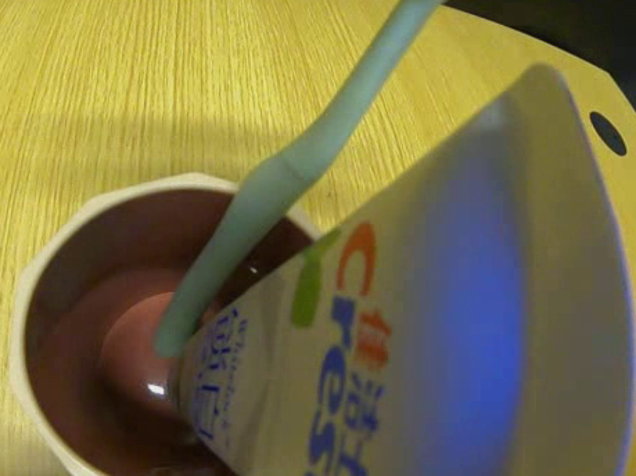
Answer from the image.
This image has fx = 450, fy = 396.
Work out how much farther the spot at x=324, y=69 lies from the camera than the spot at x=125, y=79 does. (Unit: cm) 5.8 centimetres
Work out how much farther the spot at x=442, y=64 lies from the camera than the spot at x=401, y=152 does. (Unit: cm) 9.2 centimetres
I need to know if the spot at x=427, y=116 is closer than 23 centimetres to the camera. Nope
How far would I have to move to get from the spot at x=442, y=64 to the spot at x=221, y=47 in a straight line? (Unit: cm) 23.6 centimetres
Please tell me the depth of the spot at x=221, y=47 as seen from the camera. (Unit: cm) 35.0 centimetres
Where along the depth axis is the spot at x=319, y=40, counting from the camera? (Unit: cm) 38.6 centimetres
